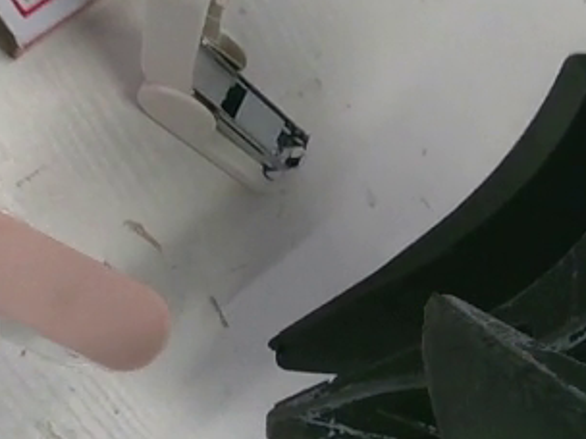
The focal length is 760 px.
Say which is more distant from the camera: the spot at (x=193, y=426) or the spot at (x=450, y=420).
spot at (x=193, y=426)
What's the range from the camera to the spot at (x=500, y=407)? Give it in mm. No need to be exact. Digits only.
114
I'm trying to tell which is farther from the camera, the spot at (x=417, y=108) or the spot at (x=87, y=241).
spot at (x=417, y=108)
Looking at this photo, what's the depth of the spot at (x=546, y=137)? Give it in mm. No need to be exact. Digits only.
192
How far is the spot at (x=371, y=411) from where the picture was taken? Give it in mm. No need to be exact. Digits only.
201
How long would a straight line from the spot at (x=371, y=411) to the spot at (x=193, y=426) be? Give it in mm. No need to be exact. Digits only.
70
